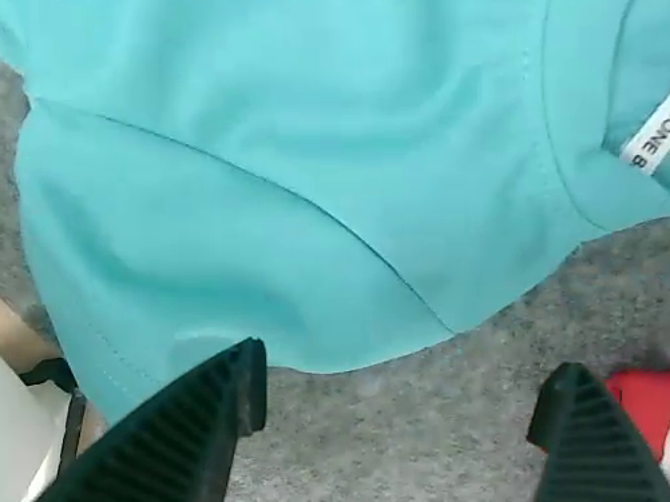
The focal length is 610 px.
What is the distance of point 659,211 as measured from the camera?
18.4cm

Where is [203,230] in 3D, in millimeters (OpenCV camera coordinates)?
(-39, -6, 178)

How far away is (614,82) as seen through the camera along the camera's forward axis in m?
0.169

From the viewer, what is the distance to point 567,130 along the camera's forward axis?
173mm

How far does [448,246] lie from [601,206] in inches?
1.74

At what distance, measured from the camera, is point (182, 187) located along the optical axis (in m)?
0.172

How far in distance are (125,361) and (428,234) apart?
104mm

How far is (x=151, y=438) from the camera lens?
0.317 ft

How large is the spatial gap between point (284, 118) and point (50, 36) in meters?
0.063

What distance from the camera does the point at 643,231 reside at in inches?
7.38

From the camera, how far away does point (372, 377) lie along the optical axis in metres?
0.204

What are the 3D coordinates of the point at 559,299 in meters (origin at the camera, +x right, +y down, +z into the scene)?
(0.070, 0.015, 0.196)

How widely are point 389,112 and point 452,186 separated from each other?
0.094 feet

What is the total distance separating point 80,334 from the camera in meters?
0.191

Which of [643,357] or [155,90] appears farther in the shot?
[643,357]

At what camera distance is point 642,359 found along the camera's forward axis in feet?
0.678

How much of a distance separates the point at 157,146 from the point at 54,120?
28 mm

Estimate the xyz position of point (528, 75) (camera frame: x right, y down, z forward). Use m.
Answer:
(0.051, -0.046, 0.166)

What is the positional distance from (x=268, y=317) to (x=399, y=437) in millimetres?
67

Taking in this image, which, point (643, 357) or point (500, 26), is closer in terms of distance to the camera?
point (500, 26)

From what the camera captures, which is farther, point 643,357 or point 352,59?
point 643,357
